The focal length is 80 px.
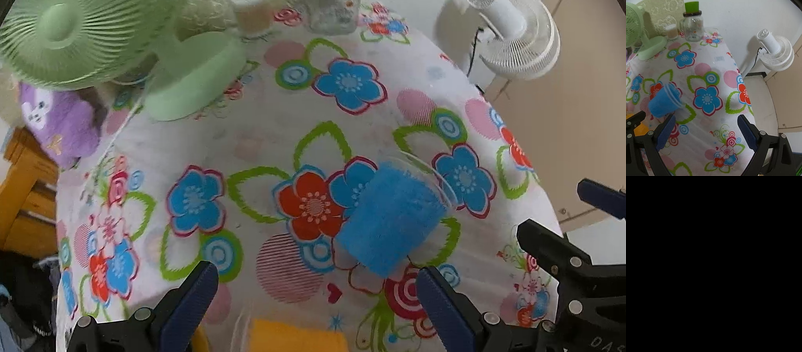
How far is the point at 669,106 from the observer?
160 millimetres

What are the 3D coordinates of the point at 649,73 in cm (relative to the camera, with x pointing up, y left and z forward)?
(6.0, 24.5, 24.4)

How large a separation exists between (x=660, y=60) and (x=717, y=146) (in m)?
0.359

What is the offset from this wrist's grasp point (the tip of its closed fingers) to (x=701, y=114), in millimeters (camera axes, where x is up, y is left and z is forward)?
(-26, 23, 83)

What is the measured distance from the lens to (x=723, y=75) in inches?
10.41

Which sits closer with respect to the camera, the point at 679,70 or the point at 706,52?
the point at 679,70

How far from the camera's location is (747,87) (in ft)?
3.608

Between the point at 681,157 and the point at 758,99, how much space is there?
1.142 meters

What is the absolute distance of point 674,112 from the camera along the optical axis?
0.667 ft

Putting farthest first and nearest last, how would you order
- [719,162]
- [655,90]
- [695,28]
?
[695,28]
[655,90]
[719,162]

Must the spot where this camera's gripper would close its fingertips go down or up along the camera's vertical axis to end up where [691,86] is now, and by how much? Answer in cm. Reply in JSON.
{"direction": "up", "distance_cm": 4.8}

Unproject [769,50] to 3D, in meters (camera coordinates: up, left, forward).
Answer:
(0.240, -0.358, 0.402)

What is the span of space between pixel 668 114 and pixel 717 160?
0.620 feet

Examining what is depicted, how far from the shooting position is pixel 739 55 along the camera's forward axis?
0.691 meters

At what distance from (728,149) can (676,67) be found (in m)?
0.306

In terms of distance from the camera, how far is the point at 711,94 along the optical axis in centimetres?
23.5

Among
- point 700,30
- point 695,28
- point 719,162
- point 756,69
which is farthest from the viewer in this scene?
point 756,69

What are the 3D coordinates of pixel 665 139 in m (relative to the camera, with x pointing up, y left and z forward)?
(-0.058, 0.054, 0.069)

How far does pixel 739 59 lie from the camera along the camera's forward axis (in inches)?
29.35

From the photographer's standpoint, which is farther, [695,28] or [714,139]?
[695,28]

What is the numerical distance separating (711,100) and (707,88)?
0.123 ft

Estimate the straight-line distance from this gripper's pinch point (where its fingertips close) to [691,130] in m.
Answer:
0.102

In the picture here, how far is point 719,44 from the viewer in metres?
0.329

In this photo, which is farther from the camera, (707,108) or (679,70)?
(679,70)

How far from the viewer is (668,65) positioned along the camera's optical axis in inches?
10.36

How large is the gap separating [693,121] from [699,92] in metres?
0.081

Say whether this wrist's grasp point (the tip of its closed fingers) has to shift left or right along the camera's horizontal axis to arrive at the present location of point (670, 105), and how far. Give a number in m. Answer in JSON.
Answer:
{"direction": "left", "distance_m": 0.083}
